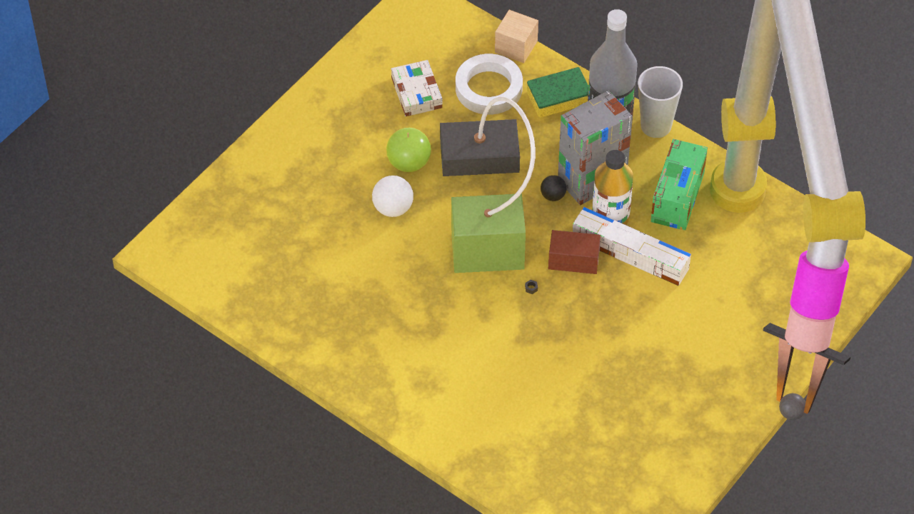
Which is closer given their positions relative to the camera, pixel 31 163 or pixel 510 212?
pixel 510 212

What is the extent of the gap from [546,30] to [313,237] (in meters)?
1.436

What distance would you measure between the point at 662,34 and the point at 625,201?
1.400 meters

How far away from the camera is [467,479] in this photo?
12.276ft

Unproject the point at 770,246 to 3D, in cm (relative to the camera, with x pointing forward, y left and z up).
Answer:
(399.3, -50.6, 1.7)

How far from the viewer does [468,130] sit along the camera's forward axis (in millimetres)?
4074

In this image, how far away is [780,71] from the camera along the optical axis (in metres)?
5.232

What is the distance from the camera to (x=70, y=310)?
4.880m

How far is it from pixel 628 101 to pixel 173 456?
1233 mm

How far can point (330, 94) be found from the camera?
417.9cm

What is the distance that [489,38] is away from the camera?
167.38 inches

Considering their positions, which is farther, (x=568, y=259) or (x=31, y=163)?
(x=31, y=163)

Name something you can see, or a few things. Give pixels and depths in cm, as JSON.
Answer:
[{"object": "box", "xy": [635, 247], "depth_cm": 394.0}]

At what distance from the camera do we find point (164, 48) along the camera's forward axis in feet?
17.299

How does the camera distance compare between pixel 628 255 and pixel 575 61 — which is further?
pixel 575 61

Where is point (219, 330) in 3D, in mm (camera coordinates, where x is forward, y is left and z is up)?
(3904, 375, -116)

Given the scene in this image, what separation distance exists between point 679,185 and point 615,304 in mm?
224

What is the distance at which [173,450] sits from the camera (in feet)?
15.398
